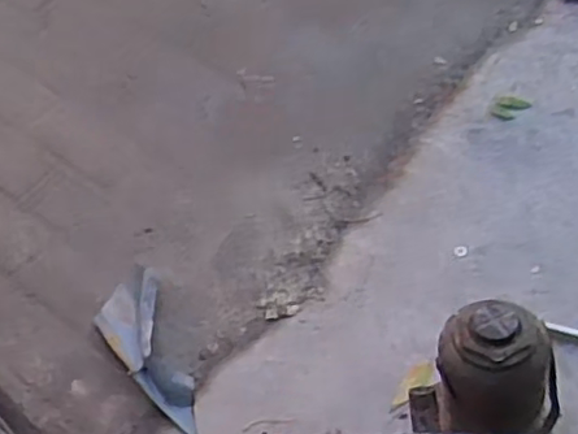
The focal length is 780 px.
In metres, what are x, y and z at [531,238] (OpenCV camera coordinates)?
(0.338, 0.031, 1.103)

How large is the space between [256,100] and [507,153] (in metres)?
0.409

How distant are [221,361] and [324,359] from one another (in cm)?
13.9

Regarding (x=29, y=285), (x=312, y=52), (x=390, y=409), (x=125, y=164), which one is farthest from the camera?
(x=312, y=52)

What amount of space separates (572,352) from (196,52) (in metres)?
0.781

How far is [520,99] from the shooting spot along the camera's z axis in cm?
126.7

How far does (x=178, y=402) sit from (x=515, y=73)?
0.761m

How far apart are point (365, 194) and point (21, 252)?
529 mm

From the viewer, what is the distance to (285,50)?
136.5 cm

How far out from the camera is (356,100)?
1304mm

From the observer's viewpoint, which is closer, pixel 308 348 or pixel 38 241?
pixel 308 348

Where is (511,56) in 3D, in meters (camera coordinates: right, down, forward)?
(0.366, -0.263, 1.327)

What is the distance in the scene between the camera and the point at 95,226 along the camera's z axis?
116.2cm

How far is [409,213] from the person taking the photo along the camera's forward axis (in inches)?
46.07

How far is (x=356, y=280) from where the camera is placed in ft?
3.582

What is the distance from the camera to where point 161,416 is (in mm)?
997

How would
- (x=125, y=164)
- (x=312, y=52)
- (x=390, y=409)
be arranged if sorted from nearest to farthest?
(x=390, y=409) → (x=125, y=164) → (x=312, y=52)

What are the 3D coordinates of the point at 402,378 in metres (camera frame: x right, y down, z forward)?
(0.142, 0.205, 0.978)

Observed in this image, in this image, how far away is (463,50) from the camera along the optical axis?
4.431 feet

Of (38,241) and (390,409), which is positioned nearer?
(390,409)

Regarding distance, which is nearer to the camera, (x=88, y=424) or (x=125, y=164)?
(x=88, y=424)

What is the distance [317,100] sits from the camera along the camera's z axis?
4.283 feet

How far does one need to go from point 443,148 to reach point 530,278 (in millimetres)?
273
